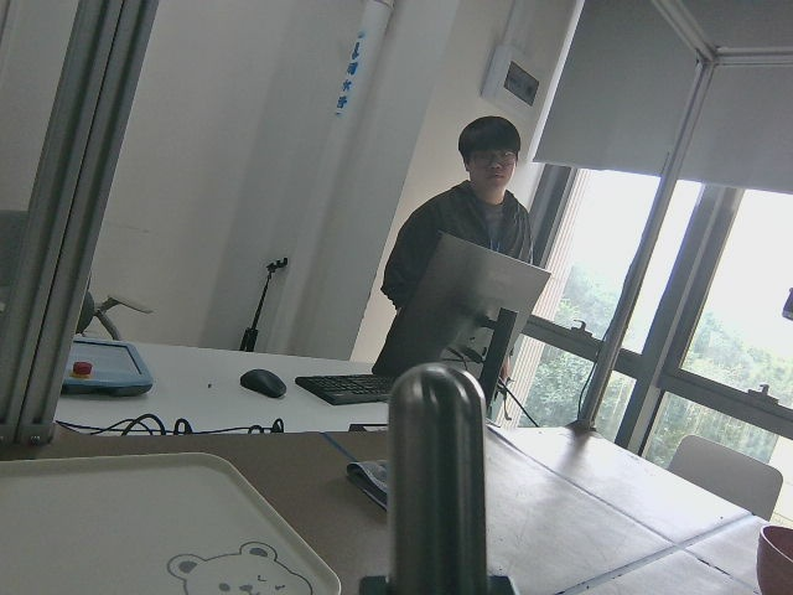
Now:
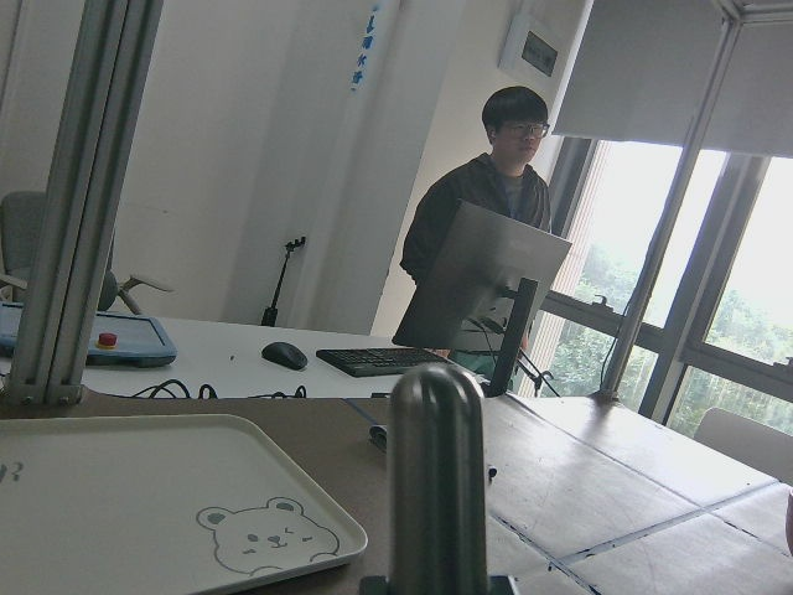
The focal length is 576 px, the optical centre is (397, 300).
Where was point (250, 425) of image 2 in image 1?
[225, 464]
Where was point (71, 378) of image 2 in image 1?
[43, 416]
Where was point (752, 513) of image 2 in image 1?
[725, 549]
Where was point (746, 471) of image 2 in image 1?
[719, 504]
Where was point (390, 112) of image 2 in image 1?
[374, 137]
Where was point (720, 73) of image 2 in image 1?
[694, 112]
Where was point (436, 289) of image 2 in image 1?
[417, 317]
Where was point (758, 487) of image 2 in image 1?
[731, 521]
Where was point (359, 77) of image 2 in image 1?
[344, 102]
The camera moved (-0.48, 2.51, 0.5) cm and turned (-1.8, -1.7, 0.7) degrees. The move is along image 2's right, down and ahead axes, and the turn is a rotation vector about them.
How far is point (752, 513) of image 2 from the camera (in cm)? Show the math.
In image 1: (725, 549)
Lens distortion: small
Without the rotation = (725, 549) rotated by (1.8, 1.7, -0.7) degrees = (747, 528)
Disparity in y = 528 - 513 = 15 px
Pixels from centre = 528 - 300 = 228 px
Depth = (focal length × move down - pixels from centre × move ahead) / disparity = (576 × 2.51 - 228 × 0.5) / 15 = (1445.76 - 114) / 15 = 1331.76 / 15 = 88.8 cm
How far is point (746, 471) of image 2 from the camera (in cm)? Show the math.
In image 1: (719, 504)
Lens distortion: small
Without the rotation = (719, 504) rotated by (1.8, 1.7, -0.7) degrees = (741, 483)
Disparity in y = 483 - 471 = 12 px
Pixels from centre = 483 - 300 = 183 px
Depth = (focal length × move down - pixels from centre × move ahead) / disparity = (576 × 2.51 - 183 × 0.5) / 12 = (1445.76 - 91.5) / 12 = 1354.26 / 12 = 112.9 cm
